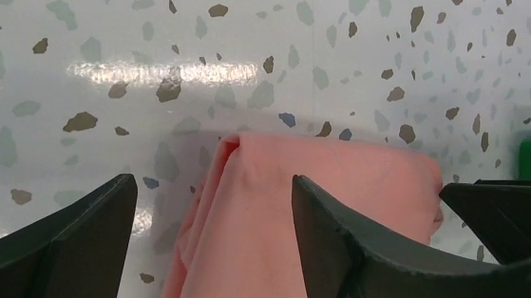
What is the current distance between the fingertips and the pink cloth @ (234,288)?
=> 0.093m.
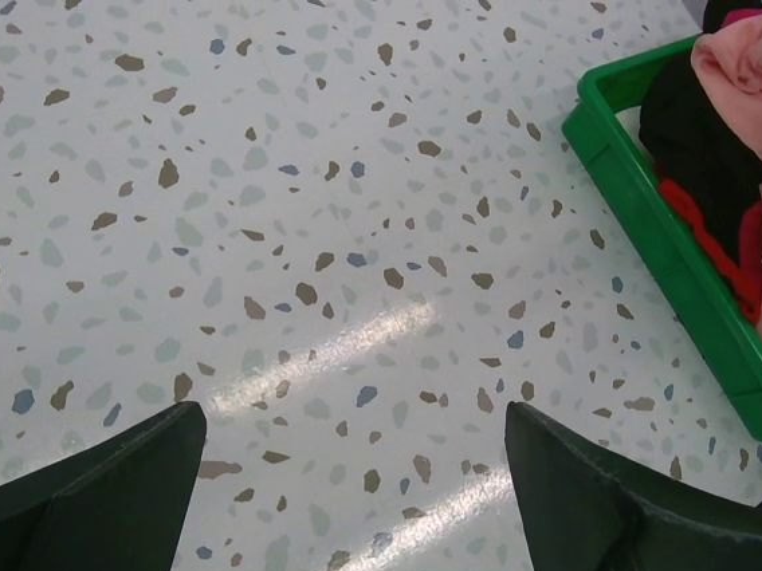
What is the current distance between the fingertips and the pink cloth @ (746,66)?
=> 0.395m.
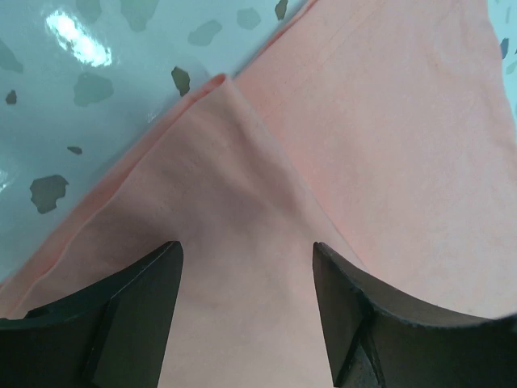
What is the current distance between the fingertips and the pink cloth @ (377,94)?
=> 0.122m.
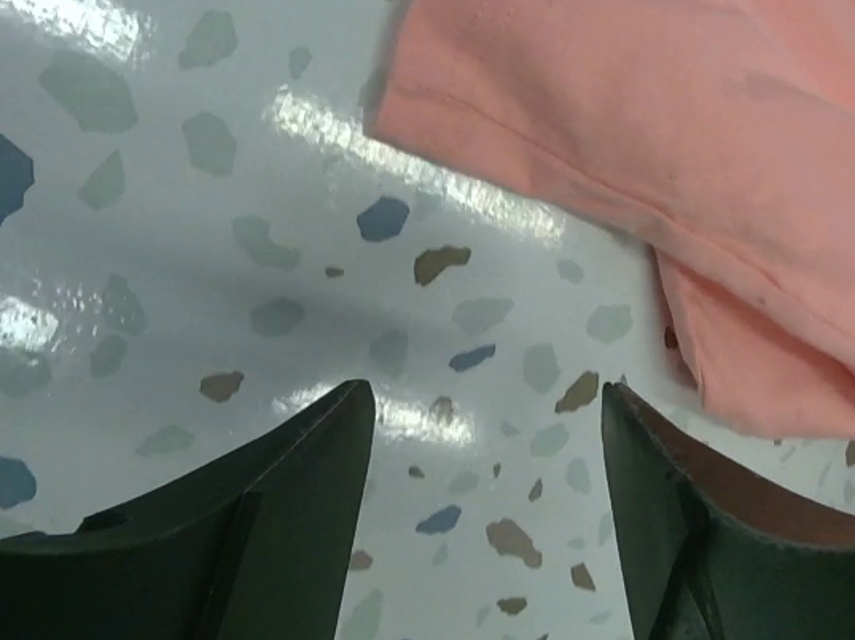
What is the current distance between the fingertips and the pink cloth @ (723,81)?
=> 0.123m.
